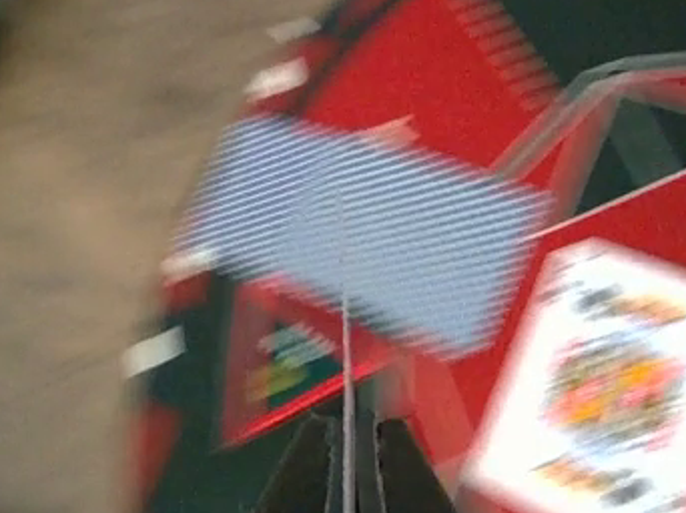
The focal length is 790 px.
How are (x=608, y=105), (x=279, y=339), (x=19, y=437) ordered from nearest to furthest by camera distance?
(x=608, y=105) < (x=279, y=339) < (x=19, y=437)

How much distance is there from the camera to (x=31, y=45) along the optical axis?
15.50 inches

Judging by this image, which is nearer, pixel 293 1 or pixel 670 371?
pixel 670 371

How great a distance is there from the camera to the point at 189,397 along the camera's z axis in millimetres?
318

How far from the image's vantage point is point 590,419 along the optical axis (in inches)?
10.22

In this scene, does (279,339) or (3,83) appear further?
(3,83)

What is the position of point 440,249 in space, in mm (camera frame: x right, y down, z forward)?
(35, -3, 287)

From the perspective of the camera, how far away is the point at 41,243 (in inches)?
14.40

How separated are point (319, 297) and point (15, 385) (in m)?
0.155

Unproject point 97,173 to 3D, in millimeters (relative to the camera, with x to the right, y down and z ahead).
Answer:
(-114, -39, 361)

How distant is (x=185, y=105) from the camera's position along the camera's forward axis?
34.9 cm

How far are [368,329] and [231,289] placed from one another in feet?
0.202

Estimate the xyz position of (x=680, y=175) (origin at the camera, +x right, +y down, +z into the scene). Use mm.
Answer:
(114, -28, 262)

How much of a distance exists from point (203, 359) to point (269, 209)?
0.216ft

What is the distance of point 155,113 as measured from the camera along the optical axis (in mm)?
354

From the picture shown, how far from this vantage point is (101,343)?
342 millimetres

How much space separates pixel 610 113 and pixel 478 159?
0.163ft

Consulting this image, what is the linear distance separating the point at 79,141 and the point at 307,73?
121mm

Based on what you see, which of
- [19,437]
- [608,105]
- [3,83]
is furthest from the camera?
[3,83]

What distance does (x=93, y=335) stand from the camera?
1.129ft

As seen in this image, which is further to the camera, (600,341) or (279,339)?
(279,339)

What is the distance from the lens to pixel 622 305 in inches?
10.28

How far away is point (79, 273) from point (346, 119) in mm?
141
